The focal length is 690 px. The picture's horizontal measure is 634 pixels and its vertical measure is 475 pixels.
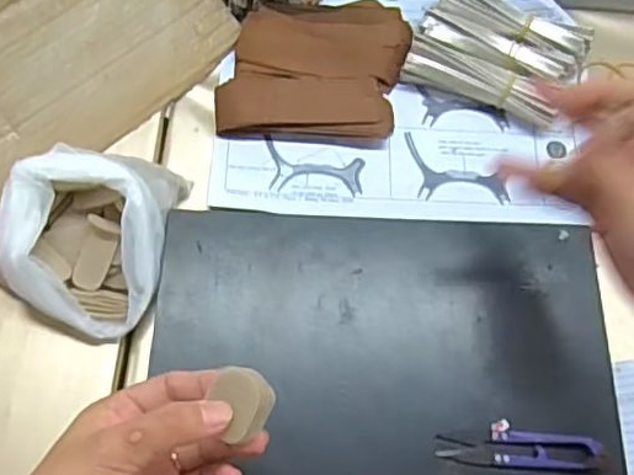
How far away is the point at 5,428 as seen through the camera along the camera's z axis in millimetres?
438

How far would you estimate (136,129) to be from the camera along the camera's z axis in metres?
0.530

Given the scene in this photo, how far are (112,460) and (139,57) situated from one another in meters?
0.339

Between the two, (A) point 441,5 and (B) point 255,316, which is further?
(A) point 441,5

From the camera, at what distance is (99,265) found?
0.461 m

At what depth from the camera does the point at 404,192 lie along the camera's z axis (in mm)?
524

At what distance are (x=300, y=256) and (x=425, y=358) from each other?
10.7 centimetres

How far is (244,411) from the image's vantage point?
32.5cm

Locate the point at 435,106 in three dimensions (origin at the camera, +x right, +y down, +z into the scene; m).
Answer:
(0.095, -0.106, 0.557)

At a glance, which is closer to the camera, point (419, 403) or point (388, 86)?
point (419, 403)

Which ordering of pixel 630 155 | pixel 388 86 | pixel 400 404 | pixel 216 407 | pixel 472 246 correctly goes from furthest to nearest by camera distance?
pixel 388 86 > pixel 472 246 > pixel 400 404 > pixel 630 155 > pixel 216 407

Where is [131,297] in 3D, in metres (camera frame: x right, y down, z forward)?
(-0.125, 0.040, 0.457)

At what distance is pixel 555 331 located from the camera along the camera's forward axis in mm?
467

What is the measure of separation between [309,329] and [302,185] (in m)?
0.121

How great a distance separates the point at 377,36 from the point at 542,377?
28.6cm

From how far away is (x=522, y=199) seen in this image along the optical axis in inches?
20.58

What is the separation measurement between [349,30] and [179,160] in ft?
0.560

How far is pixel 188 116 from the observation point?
542 mm

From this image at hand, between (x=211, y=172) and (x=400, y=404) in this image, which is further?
(x=211, y=172)

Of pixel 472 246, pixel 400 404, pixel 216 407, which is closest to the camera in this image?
pixel 216 407

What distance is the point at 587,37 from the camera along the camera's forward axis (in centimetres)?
55.7

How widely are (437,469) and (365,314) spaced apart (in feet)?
0.346

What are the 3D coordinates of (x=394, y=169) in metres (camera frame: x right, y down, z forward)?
(0.059, -0.053, 0.531)
